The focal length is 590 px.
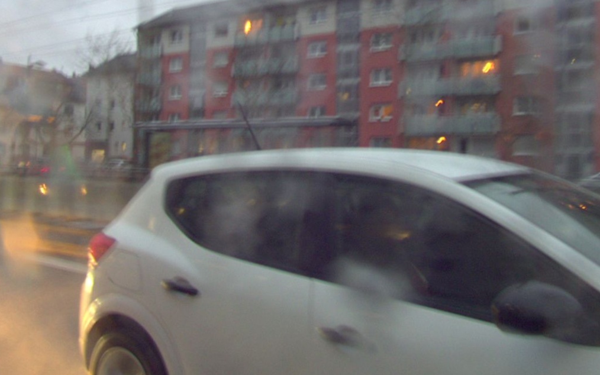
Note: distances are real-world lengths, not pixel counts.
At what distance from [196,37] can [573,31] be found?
104ft

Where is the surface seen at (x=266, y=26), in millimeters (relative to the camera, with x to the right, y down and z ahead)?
(-2921, -13544, 50288)

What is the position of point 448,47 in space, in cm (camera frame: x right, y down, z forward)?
(1045, -961, 4156)

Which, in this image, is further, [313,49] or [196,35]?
[196,35]

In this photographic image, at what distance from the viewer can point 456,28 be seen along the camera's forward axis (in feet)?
140

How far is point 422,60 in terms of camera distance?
44.0 m

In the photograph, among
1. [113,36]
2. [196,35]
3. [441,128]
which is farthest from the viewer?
[196,35]

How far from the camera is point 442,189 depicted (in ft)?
9.14

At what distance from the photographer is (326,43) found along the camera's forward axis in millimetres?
46971

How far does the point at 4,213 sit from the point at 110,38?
57.5 feet

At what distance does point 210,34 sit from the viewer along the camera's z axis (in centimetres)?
5332

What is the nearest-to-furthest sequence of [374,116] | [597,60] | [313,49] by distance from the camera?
[597,60]
[374,116]
[313,49]

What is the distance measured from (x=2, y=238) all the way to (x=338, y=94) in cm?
3971

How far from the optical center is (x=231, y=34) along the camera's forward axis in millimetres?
52180

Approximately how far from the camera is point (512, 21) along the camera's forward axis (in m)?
39.5

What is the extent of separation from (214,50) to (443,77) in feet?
67.3

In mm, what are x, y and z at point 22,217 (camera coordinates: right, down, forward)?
(-4953, 516, 10383)

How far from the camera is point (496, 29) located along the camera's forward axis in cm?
4006

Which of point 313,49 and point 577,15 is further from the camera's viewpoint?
point 313,49

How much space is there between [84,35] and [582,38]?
34.5 m

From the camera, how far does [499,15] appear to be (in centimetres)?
3987

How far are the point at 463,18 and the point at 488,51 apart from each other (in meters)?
3.21

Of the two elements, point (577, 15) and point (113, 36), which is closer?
point (113, 36)
